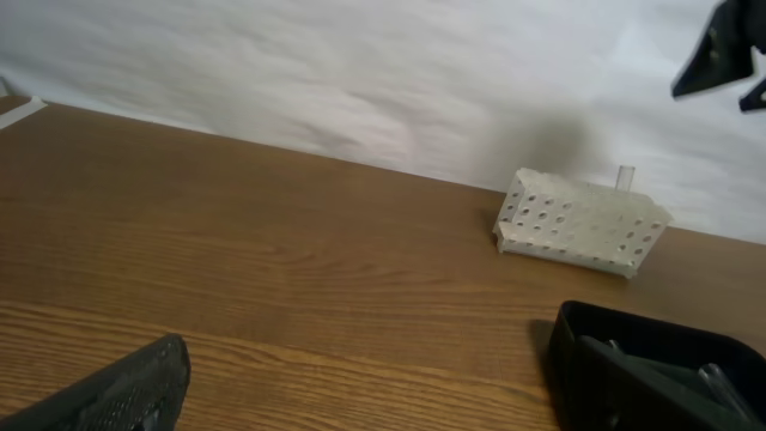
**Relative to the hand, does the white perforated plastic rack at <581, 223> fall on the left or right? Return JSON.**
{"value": "right"}

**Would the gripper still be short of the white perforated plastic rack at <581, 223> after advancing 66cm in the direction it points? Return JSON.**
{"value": false}

